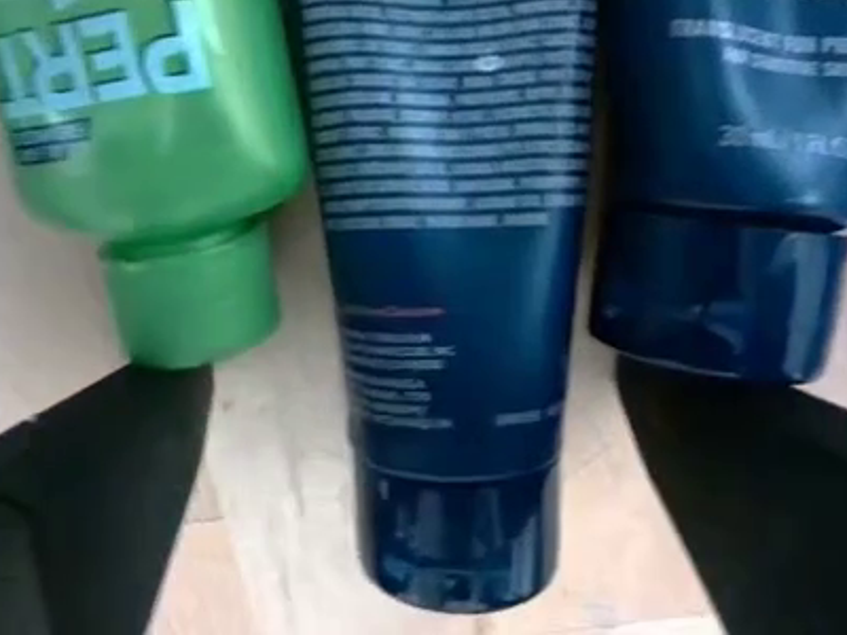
In Hebrew reading order, which of the dark blue tube @ (439, 191) or the green bottle @ (119, 85) would be read first?
the dark blue tube
The gripper is over the green bottle @ (119, 85) and must go to the dark blue tube @ (439, 191). Which way across the image should it move, left or right?
right
